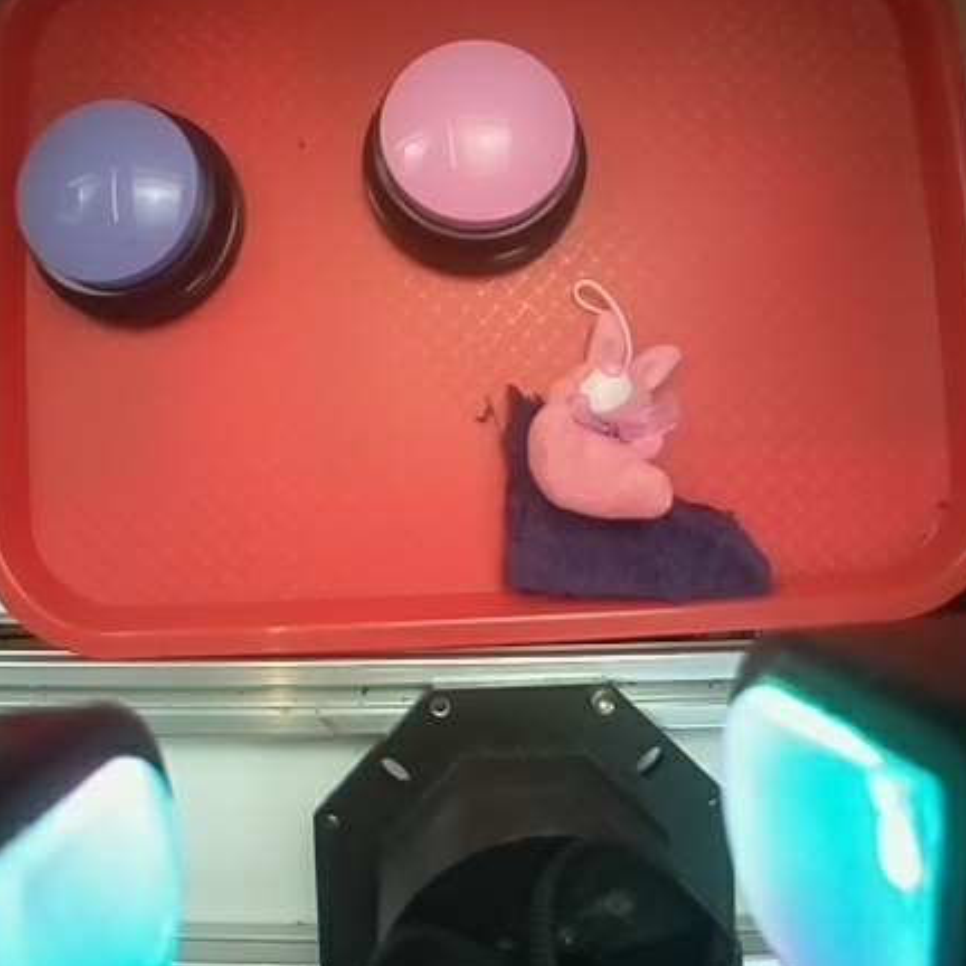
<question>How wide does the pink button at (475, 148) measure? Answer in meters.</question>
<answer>0.074 meters</answer>
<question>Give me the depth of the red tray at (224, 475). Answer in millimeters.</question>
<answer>290 millimeters</answer>
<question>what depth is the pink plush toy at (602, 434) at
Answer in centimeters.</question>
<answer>26.1 centimeters</answer>
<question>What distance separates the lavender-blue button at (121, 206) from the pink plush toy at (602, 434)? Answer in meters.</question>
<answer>0.192 meters</answer>
